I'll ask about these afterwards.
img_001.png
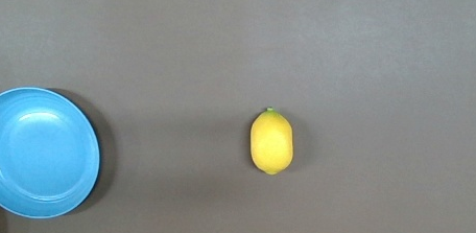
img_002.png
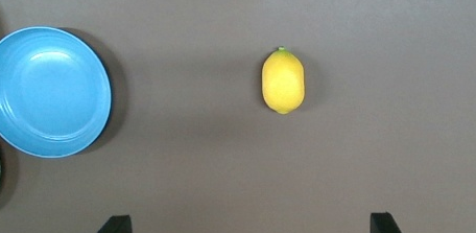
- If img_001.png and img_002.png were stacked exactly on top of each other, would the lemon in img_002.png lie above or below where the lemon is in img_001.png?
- above
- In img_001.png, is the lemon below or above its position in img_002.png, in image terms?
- below
